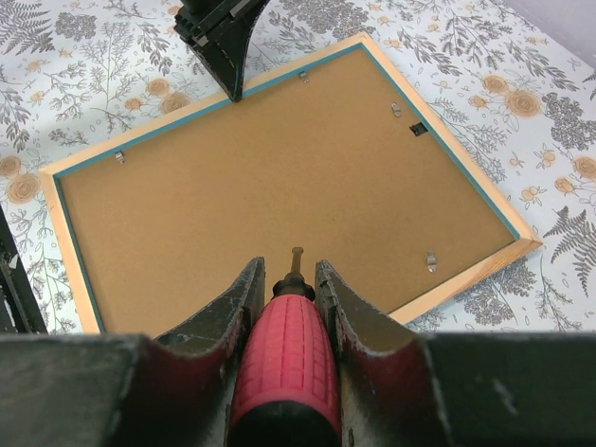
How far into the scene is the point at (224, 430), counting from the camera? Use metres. 0.074
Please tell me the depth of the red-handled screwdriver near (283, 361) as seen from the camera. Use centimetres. 8.7
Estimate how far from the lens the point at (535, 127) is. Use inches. 17.5
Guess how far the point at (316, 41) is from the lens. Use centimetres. 50.5
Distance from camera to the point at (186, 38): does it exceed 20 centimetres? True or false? True
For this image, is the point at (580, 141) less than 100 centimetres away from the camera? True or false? True
